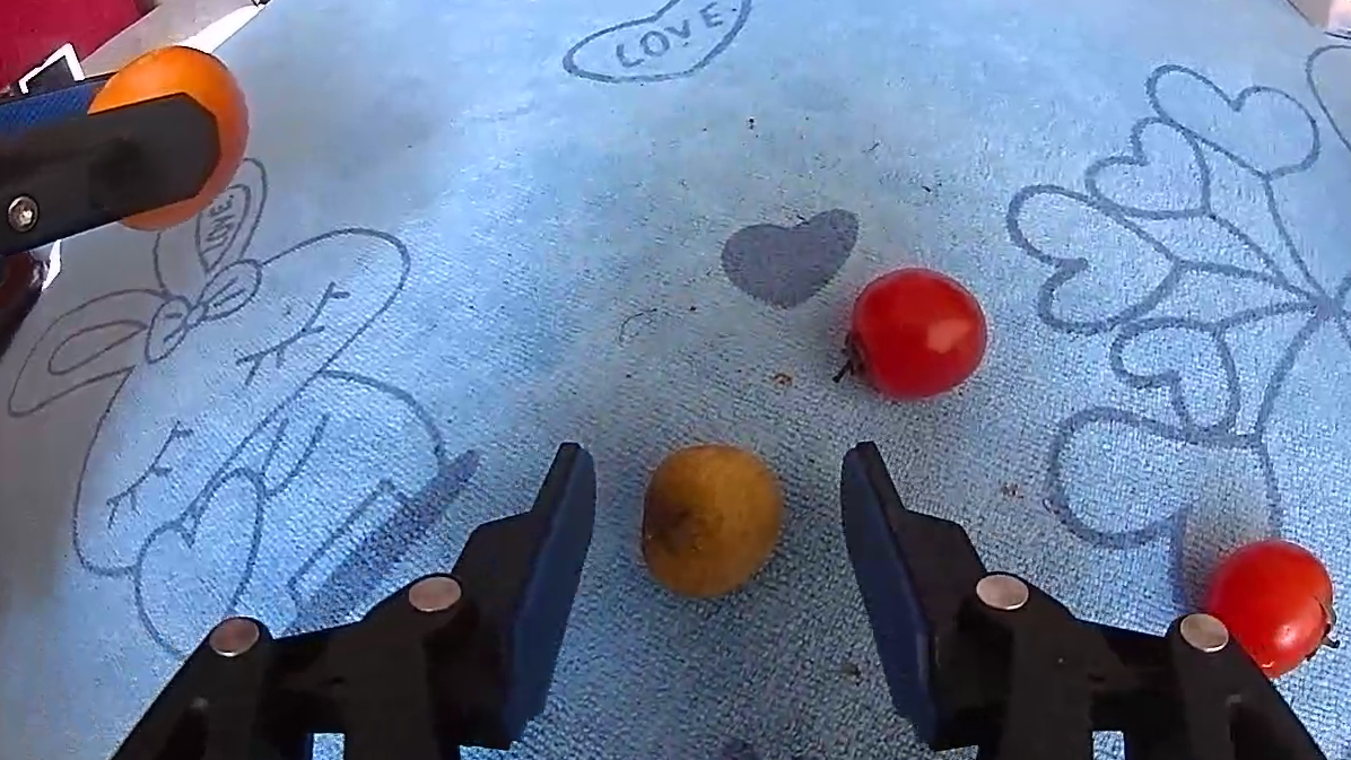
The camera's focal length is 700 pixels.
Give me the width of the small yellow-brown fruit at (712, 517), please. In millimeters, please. Best guess: 25 mm.
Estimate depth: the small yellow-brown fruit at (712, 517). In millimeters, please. That's 113 mm.
